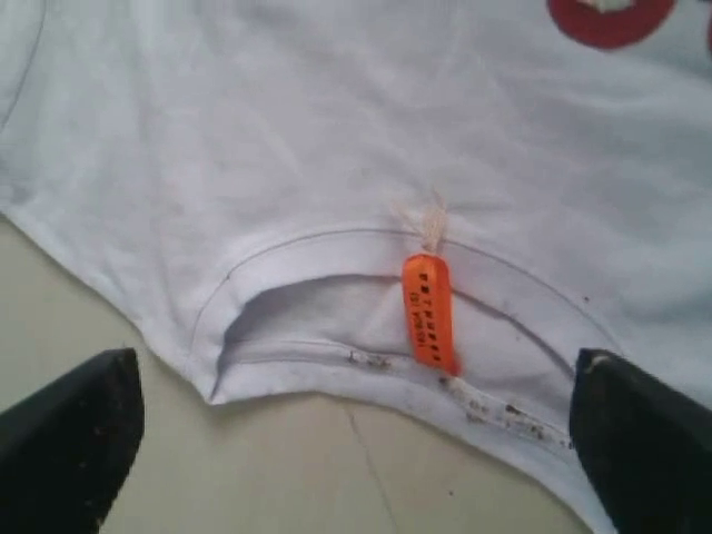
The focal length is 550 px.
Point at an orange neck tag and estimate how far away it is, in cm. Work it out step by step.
Location: (431, 313)
Opposite edges: (406, 318), (451, 312)
Apparent size = √((451 − 406)² + (318 − 312)²) = 45 px
Real size ≈ 1.8 cm
Distance from the camera = focal length × real size ÷ apparent size = 550 × 1.8 ÷ 45 = 22.0 cm
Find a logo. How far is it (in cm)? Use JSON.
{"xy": [611, 17], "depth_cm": 18.0}
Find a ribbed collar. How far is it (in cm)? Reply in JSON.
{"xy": [335, 356], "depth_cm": 23.8}
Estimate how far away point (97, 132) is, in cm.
25.9
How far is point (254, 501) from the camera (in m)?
0.267
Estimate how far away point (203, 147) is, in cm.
24.1
